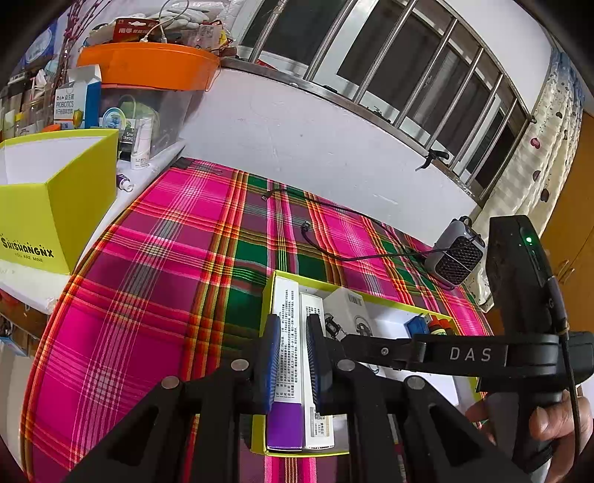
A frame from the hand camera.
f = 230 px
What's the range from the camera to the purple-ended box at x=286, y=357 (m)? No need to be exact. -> It's roughly 0.14 m from the lens.
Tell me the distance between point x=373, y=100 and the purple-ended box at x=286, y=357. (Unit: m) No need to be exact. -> 0.68 m
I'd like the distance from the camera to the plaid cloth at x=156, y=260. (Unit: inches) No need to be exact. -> Estimated at 8 in.
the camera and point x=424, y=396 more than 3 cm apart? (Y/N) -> Y
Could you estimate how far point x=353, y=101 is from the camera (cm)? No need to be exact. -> 47 cm from the camera.
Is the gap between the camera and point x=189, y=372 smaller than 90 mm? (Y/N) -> N
